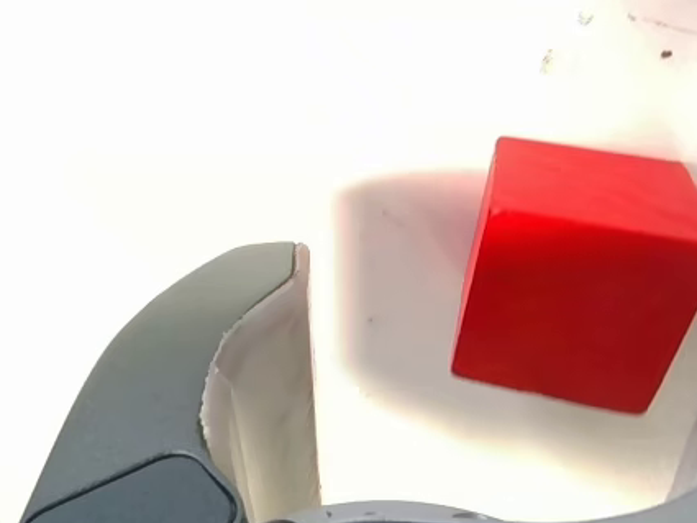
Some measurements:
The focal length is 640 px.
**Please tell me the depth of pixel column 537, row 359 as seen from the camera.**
The distance from the camera to pixel column 537, row 359 comes out to 12.5 centimetres.

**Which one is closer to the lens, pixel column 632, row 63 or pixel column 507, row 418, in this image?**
Comparing pixel column 632, row 63 and pixel column 507, row 418, the smaller distance from the camera belongs to pixel column 632, row 63.

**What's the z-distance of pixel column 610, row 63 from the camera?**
Judging by eye, pixel column 610, row 63 is 14.0 centimetres from the camera.

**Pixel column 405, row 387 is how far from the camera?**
The camera is separated from pixel column 405, row 387 by 19.5 centimetres.

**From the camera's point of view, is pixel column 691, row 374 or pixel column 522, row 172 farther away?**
Of pixel column 522, row 172 and pixel column 691, row 374, the one sitting further away is pixel column 691, row 374.

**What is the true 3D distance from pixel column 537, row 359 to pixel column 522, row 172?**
In the real scene, pixel column 537, row 359 and pixel column 522, row 172 are separated by 3.7 centimetres, point to point.

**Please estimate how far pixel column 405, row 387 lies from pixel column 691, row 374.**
From pixel column 405, row 387 to pixel column 691, row 374 it is 7.6 centimetres.

